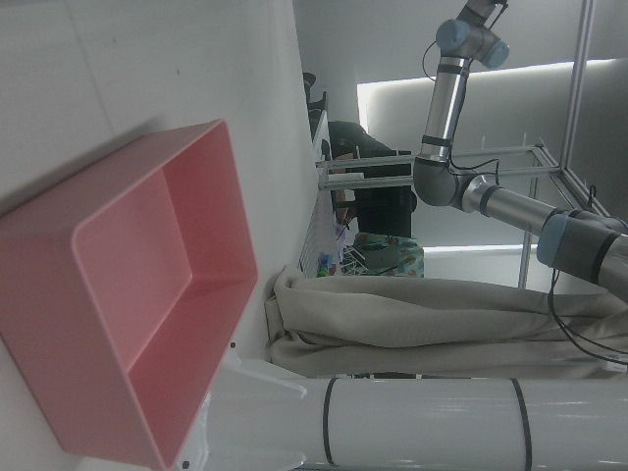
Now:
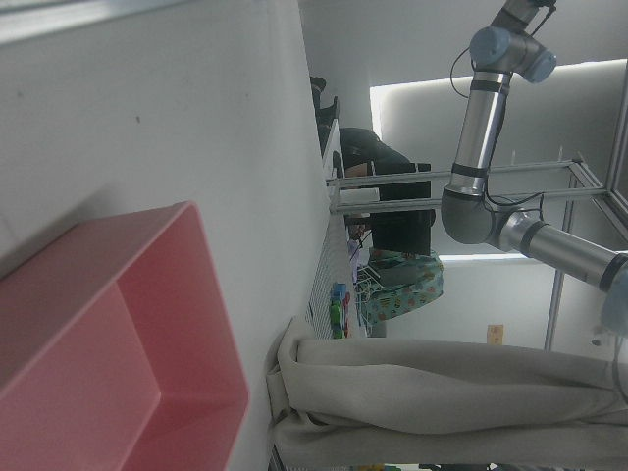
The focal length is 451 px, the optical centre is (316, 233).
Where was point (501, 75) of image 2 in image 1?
[462, 60]
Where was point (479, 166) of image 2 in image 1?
[444, 137]
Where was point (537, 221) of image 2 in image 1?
[493, 185]
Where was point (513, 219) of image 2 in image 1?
[474, 183]
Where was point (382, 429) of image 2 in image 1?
[359, 345]
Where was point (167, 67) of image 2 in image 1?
[195, 37]
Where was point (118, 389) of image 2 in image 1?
[167, 258]
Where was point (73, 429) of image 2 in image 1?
[142, 271]
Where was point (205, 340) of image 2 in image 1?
[228, 228]
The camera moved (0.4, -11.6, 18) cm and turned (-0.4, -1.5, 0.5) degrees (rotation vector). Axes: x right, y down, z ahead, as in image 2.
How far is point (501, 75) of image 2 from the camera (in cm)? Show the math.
Match in image 1: (462, 60)
Lens distortion: small
Corrected for the turn = (462, 60) rotated by (0.4, 1.5, -0.5) degrees = (474, 53)
Disparity in x = 474 − 501 = -27 px
Pixels from centre = 474 − 316 = 158 px
Depth = (focal length × move right − pixels from centre × move ahead) ÷ disparity = (451 × 0.4 − 158 × 18) ÷ (-27) = (180.4 − 2844) ÷ (-27) = -2663.6 ÷ (-27) = 98.7 cm
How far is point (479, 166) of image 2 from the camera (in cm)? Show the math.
Match in image 1: (444, 137)
Lens distortion: small
Corrected for the turn = (444, 137) rotated by (0.4, 1.5, -0.5) degrees = (456, 132)
Disparity in y = 132 − 166 = -34 px
Pixels from centre = 132 − 233 = -101 px
Depth = (focal length × move down − pixels from centre × move ahead) ÷ disparity = (451 × (-11.6) − (-101) × 18) ÷ (-34) = (-5231.6 − (-1818)) ÷ (-34) = -3413.6 ÷ (-34) = 100.4 cm
